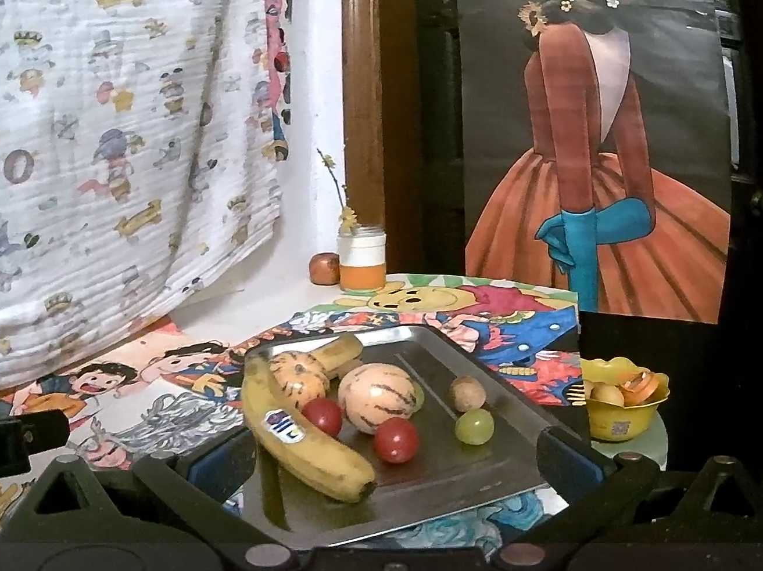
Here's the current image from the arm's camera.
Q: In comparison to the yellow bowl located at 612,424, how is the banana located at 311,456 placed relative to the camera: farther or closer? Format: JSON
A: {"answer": "closer"}
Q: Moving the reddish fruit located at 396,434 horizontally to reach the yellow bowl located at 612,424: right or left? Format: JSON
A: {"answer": "right"}
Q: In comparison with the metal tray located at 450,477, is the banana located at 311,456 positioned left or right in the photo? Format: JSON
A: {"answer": "left"}
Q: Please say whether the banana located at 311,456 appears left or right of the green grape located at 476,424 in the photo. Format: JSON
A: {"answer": "left"}
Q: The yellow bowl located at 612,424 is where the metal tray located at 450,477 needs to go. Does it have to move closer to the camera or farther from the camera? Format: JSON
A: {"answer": "farther"}
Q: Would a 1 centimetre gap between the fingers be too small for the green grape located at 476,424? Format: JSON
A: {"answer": true}
